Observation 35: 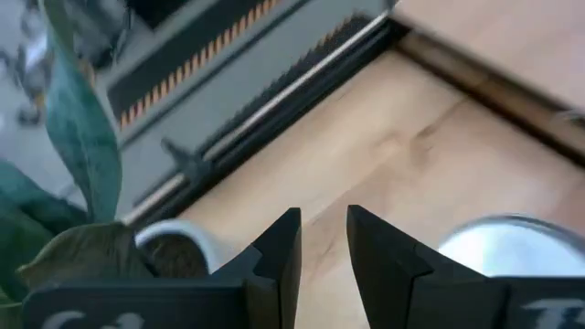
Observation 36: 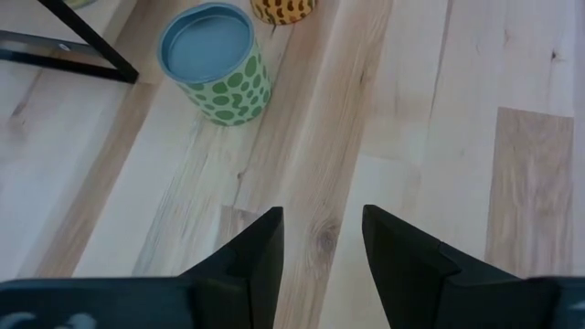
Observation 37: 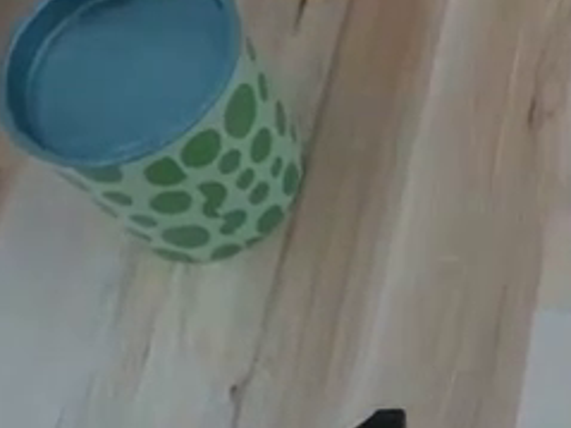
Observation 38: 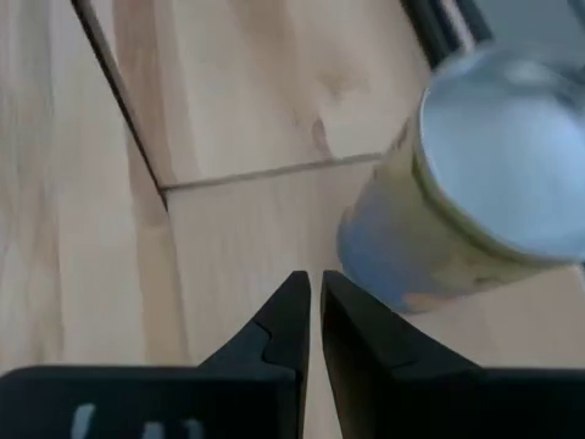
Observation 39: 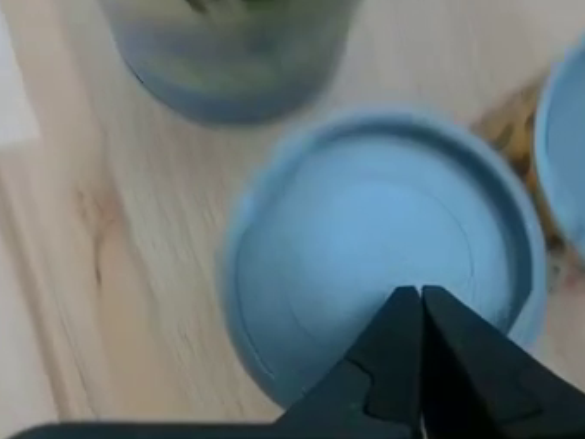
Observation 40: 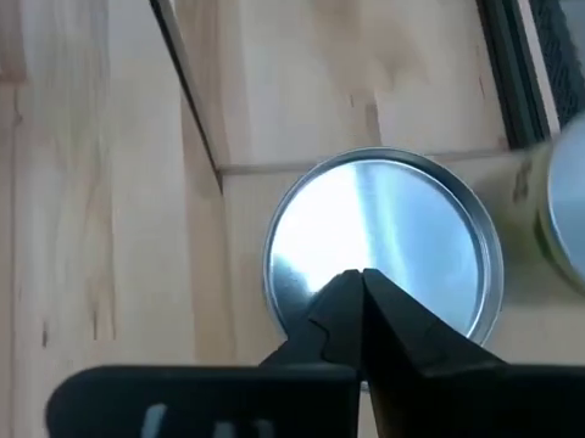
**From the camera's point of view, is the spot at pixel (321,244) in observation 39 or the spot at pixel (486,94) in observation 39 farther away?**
the spot at pixel (486,94) in observation 39

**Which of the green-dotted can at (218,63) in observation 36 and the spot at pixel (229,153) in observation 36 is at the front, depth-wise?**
the green-dotted can at (218,63) in observation 36

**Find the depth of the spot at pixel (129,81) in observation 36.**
0.256 metres

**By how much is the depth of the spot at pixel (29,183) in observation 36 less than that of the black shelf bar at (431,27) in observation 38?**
0.064 metres

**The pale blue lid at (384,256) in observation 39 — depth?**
0.110 metres

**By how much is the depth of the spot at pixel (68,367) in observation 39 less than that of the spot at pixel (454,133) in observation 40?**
0.079 metres

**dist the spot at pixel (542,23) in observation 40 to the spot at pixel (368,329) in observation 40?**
0.324 metres

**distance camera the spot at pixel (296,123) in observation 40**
0.269 metres

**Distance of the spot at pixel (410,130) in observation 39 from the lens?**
0.115 metres

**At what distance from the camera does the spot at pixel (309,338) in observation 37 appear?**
0.222 metres

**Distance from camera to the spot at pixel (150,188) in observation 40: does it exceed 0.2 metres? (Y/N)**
Y

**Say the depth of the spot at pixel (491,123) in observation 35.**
0.237 metres

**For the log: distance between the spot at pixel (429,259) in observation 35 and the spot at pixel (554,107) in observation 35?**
0.197 metres

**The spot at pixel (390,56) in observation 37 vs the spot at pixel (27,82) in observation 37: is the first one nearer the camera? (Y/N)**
N

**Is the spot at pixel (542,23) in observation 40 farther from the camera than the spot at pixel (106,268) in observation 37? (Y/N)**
Y

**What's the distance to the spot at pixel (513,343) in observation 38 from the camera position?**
0.191 metres

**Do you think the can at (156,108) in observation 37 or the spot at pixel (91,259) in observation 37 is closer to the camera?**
the can at (156,108) in observation 37

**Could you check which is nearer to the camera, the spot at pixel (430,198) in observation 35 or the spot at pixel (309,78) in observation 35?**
the spot at pixel (430,198) in observation 35

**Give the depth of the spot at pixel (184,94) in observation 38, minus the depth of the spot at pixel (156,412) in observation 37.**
0.047 metres

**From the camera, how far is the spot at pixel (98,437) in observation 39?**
0.036 metres

